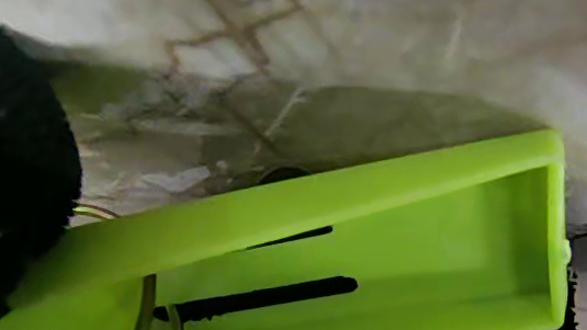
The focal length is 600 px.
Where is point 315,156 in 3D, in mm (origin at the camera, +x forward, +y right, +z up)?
(85, 3, 1)

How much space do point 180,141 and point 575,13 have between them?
56 mm

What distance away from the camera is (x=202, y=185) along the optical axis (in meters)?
0.10

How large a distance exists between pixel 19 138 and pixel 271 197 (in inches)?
1.14

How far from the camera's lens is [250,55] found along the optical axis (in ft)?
0.23

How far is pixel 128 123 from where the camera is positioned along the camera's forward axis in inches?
3.54

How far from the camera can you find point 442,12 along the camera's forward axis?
0.06 metres

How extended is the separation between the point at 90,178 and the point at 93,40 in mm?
39

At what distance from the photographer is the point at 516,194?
0.08 m

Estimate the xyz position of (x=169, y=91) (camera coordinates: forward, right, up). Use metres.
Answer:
(0.080, -0.015, 0.008)

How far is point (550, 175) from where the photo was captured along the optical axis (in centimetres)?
6.9

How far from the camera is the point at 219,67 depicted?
73 millimetres

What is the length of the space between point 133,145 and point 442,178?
4.7 centimetres

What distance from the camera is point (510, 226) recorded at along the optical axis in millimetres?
84
